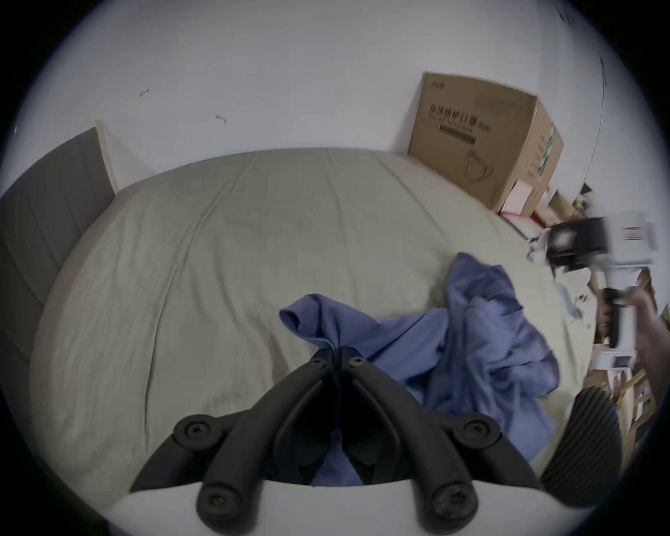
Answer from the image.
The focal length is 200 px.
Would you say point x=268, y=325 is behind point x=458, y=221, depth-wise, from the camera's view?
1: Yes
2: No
2
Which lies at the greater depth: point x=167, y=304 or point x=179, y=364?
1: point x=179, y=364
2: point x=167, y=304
2
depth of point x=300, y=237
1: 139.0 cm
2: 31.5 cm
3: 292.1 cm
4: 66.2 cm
2
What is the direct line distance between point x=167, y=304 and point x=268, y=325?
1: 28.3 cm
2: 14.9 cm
2
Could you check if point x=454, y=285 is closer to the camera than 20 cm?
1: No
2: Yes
1
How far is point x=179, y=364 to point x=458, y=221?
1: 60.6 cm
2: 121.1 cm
1
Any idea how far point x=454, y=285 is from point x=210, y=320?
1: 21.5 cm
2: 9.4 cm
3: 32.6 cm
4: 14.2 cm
3
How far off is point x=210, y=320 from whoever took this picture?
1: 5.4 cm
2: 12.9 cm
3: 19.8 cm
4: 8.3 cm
3
